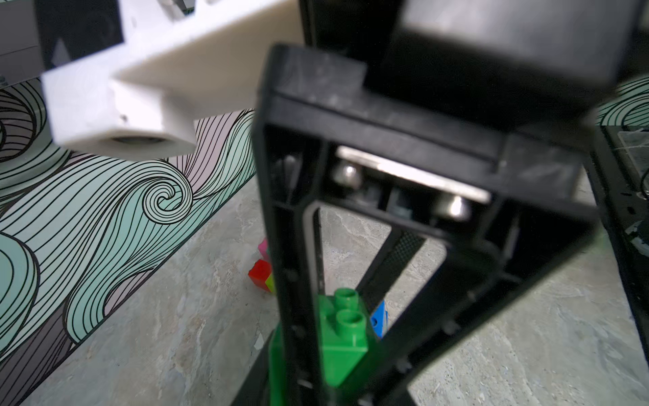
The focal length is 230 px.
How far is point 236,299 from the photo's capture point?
393 millimetres

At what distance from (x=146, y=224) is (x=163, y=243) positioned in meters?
0.06

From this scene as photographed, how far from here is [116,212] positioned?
456mm

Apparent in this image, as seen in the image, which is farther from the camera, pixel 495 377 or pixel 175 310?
pixel 175 310

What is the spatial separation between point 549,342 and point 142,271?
2.302 ft

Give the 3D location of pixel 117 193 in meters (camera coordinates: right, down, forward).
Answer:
(-0.406, -0.026, 0.454)

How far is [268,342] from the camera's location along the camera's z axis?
0.09 metres

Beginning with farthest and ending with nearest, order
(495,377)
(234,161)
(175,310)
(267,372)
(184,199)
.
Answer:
(234,161) → (184,199) → (175,310) → (495,377) → (267,372)

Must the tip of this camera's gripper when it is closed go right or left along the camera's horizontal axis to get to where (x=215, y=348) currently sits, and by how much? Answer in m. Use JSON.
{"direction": "left", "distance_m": 0.159}

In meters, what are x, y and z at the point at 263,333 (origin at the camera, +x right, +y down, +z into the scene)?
(-0.086, 0.176, 0.341)

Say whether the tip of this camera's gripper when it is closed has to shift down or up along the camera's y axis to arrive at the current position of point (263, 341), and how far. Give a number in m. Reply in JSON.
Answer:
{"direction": "down", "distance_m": 0.133}

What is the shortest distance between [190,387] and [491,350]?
38.8 cm

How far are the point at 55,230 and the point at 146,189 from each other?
0.492ft

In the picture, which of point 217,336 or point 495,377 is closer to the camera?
point 495,377

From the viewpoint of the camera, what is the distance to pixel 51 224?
38.5 cm

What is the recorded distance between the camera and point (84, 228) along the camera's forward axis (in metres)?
0.42

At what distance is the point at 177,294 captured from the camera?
1.419 ft

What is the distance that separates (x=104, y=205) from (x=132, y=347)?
25.3cm

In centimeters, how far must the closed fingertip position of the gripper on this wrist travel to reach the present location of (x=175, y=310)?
42.7

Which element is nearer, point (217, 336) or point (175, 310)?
point (217, 336)

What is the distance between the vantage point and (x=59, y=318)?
407 mm

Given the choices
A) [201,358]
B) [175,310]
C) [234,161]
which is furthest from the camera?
[234,161]

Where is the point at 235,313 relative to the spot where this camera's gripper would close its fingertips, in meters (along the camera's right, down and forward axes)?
(-0.140, 0.114, 0.279)

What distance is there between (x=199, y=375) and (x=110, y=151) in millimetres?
365

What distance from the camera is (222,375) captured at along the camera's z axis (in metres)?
0.31

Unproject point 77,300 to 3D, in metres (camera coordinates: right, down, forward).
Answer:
(-0.455, 0.164, 0.425)

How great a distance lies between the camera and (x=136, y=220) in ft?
1.60
